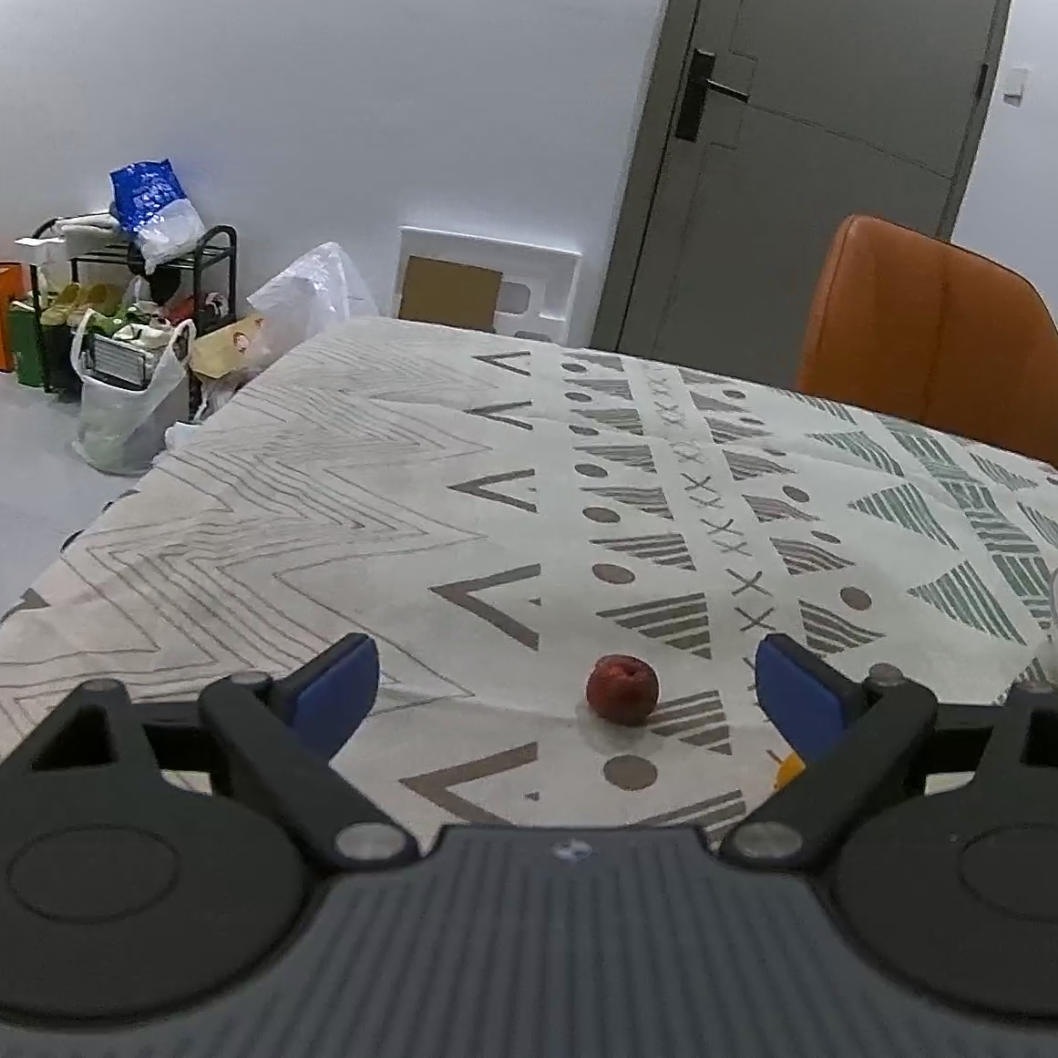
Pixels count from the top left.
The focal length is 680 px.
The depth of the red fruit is 225 mm.
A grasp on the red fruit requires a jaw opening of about 26 mm.
